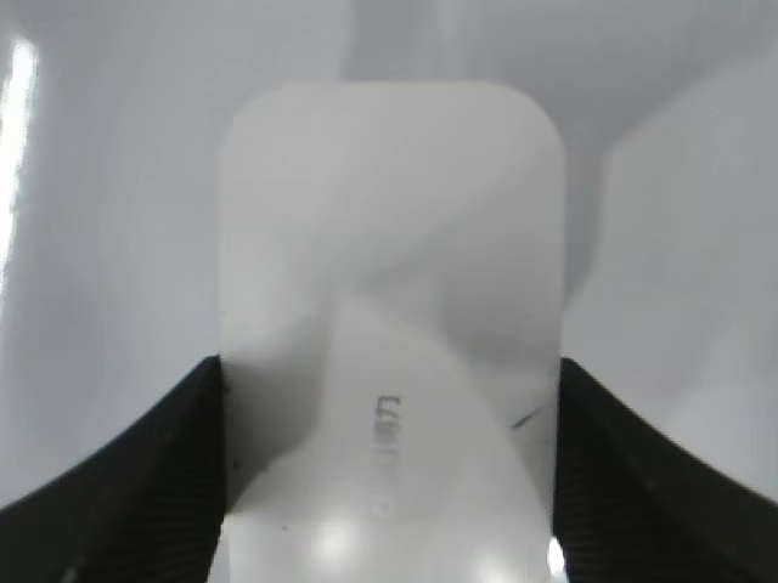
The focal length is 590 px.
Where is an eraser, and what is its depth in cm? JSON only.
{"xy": [390, 243], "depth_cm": 10.3}
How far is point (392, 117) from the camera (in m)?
0.10
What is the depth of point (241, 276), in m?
0.10
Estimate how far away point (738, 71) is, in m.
0.17
